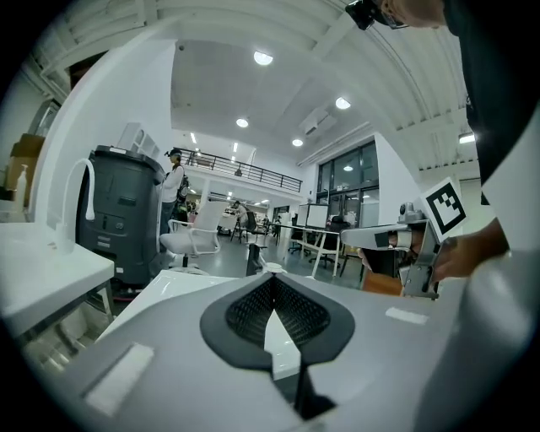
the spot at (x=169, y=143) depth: 2.53m
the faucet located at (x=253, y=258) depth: 0.44m
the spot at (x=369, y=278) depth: 0.96m
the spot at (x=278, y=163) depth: 6.93m
